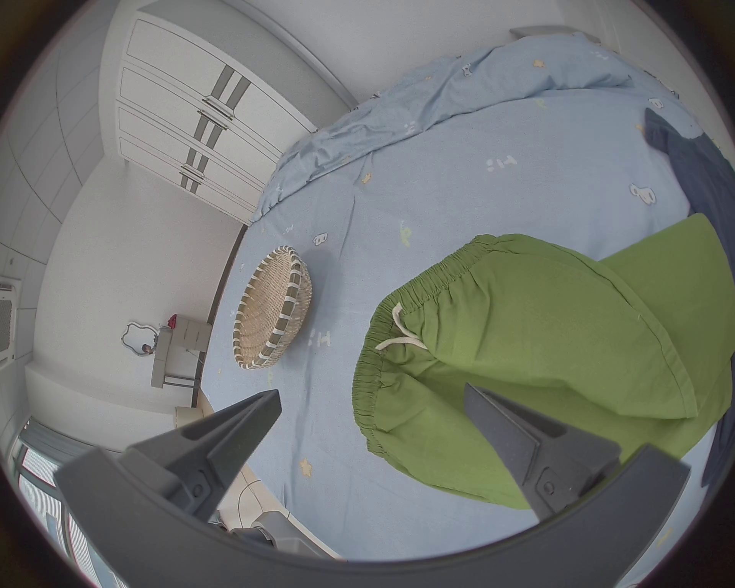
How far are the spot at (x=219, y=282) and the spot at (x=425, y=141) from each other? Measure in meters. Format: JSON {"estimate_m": 3.341}
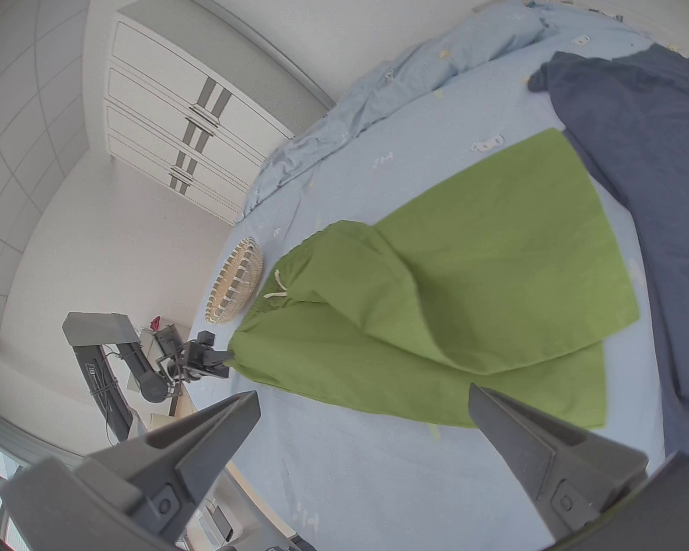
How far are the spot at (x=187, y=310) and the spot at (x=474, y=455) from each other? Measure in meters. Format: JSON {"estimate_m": 3.508}
